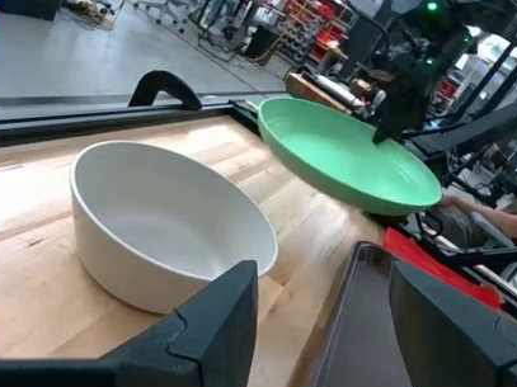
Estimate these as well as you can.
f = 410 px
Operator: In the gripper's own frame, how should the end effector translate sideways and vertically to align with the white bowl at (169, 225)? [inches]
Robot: Left by 5.1 inches and down by 3.6 inches.
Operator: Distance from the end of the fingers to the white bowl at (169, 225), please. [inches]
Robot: About 12.3 inches.
